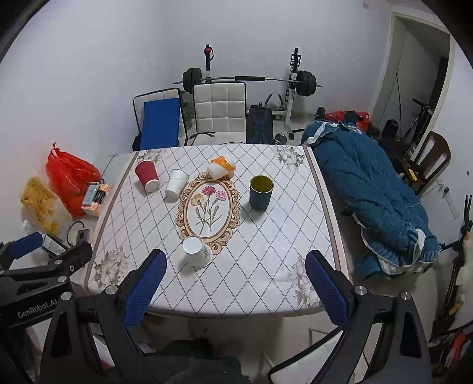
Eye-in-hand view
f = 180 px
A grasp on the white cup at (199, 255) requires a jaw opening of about 0.063 m.
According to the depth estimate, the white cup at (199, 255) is 0.446 m from the camera.
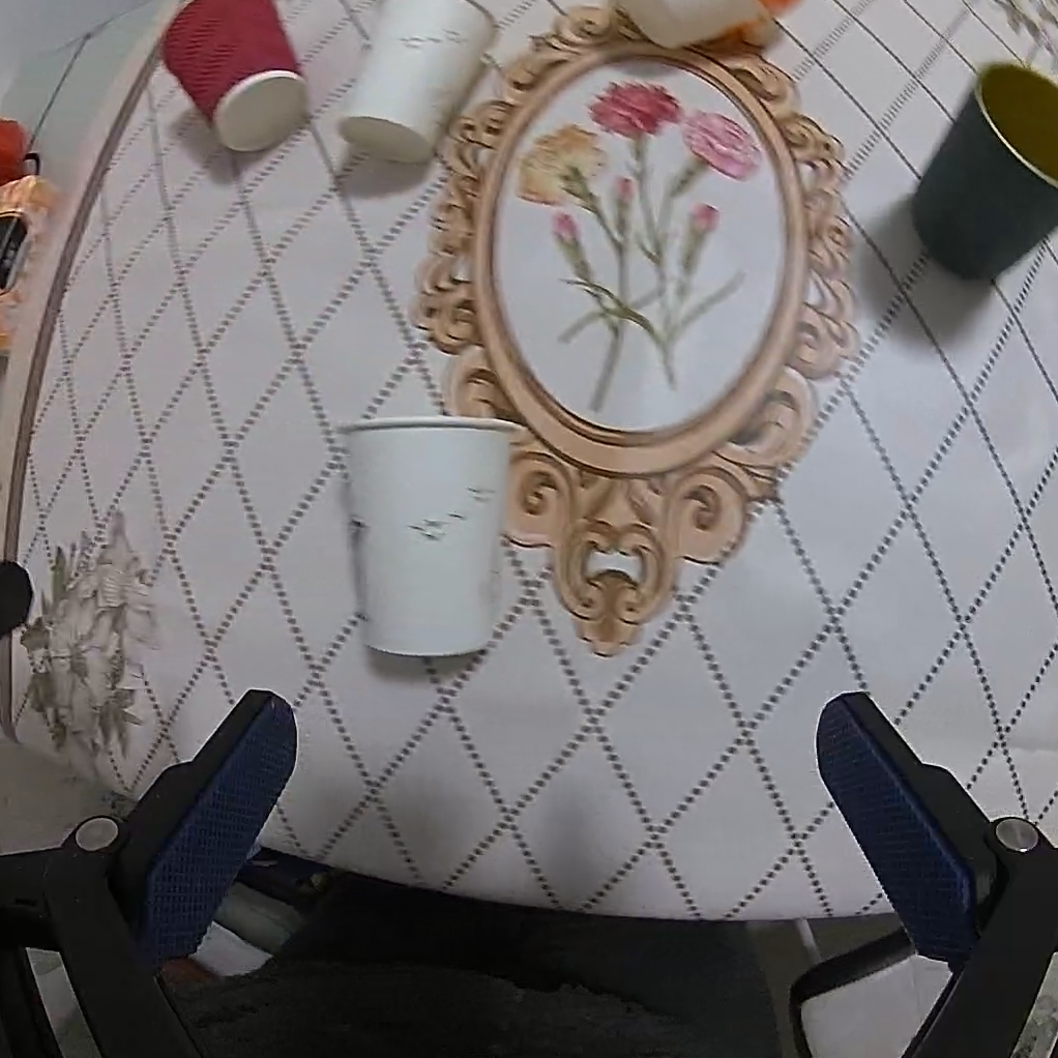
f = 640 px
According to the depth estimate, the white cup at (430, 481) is 0.226 m from the camera.
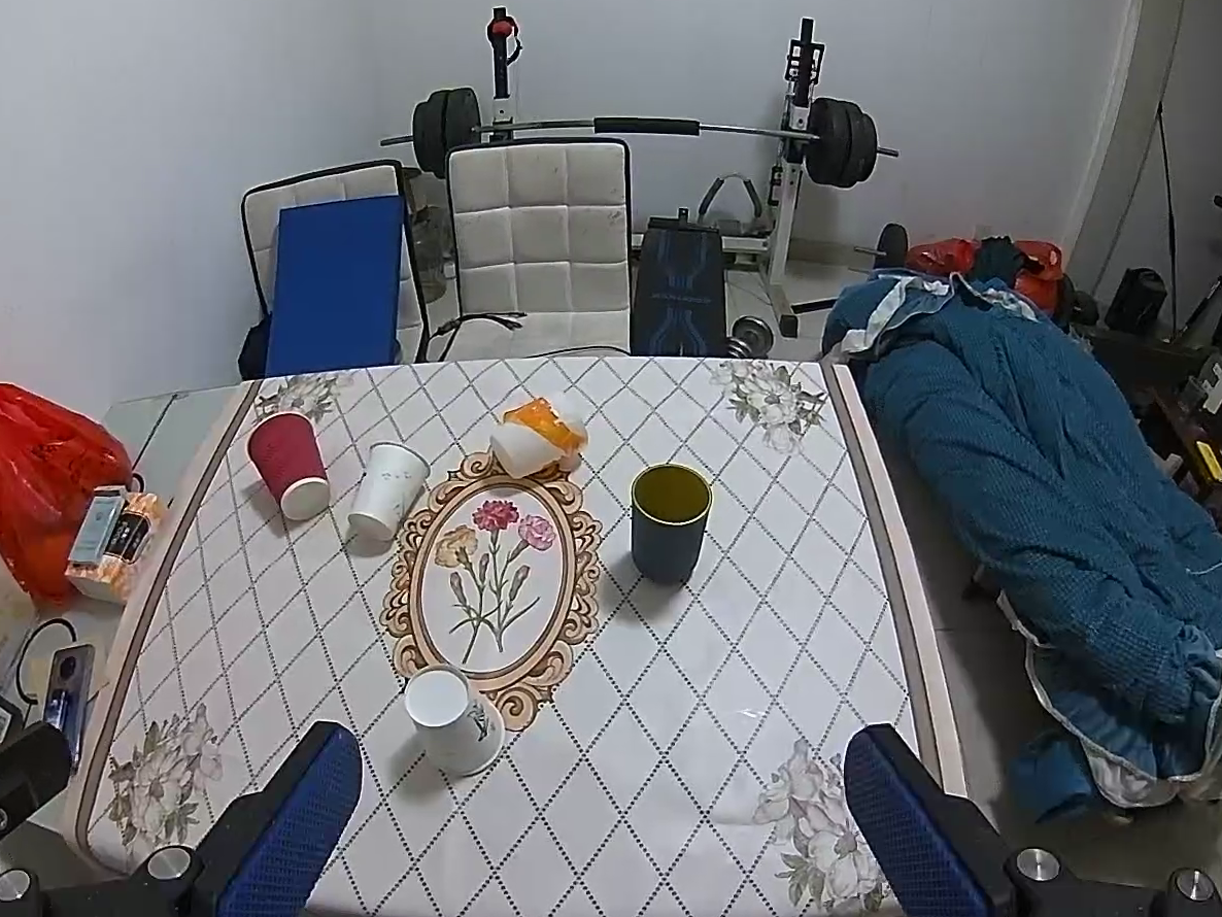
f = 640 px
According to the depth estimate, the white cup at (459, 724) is 0.460 m from the camera.
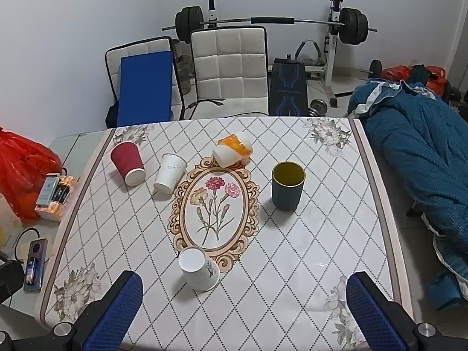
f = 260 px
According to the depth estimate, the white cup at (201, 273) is 0.464 m from the camera.
